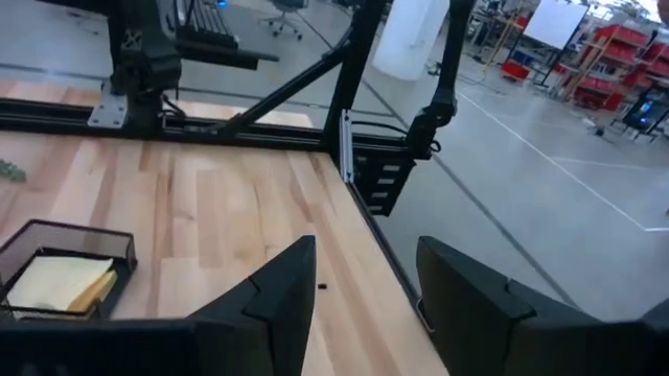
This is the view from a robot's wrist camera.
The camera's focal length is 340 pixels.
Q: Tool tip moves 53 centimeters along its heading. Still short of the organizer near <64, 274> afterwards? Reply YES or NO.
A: NO
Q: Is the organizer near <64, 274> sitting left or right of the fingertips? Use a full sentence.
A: The lateral correction needed for the organizer near <64, 274> is to the left.
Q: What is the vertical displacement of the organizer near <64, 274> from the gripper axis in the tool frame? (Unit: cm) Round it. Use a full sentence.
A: The gripper's vertical error to the organizer near <64, 274>, expressed in its own frame, is 15 centimeters down.
